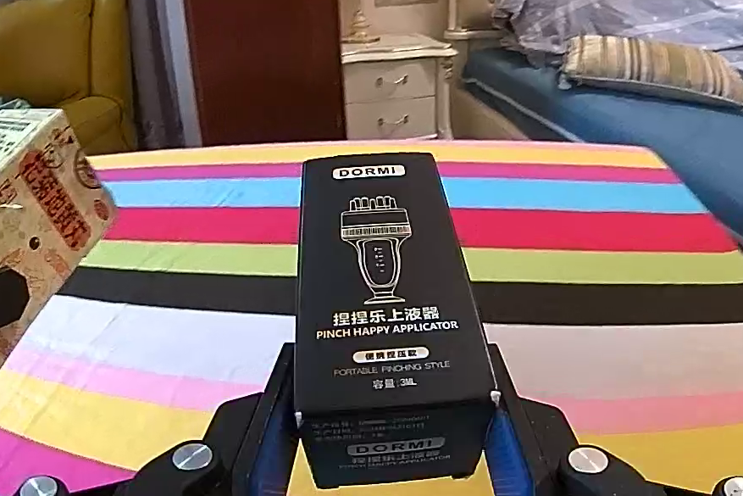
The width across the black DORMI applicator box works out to 3.5 cm.
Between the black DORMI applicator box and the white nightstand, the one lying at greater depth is the white nightstand.
